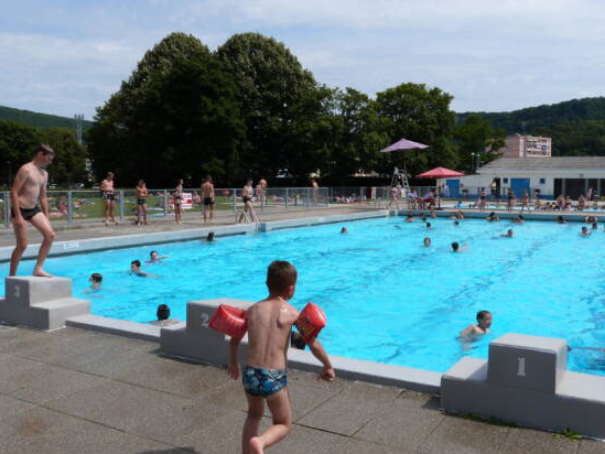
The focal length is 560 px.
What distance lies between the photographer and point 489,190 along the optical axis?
49.5 m

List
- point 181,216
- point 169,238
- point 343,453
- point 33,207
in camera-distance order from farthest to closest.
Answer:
point 181,216 → point 169,238 → point 33,207 → point 343,453

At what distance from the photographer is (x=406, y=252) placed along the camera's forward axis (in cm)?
1868

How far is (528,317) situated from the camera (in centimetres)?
1103

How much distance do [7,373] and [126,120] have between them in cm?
4361

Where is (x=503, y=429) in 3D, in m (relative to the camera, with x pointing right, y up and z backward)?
(1.35, -1.36, -3.70)

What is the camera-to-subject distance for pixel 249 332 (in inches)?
122

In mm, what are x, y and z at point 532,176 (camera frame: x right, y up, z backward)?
(20141, 4389, -47937)

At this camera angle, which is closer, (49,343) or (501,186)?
(49,343)

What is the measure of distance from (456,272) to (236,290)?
6.11 m

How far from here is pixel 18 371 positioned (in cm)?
502

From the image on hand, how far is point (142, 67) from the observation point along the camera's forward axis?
4763 centimetres

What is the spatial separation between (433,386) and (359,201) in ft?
107

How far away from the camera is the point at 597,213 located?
29090 mm

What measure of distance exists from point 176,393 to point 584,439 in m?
2.94

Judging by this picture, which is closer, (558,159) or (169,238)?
(169,238)

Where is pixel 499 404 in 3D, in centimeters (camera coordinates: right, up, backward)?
(137, -123, -383)

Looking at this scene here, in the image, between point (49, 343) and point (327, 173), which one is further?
point (327, 173)

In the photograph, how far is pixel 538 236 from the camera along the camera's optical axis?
73.3 ft

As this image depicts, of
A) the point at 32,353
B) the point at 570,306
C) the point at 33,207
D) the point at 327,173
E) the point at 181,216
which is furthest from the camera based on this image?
the point at 327,173

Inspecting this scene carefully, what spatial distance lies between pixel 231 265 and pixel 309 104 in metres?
30.8

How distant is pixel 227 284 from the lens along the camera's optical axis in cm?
1396

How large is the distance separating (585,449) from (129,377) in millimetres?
3517
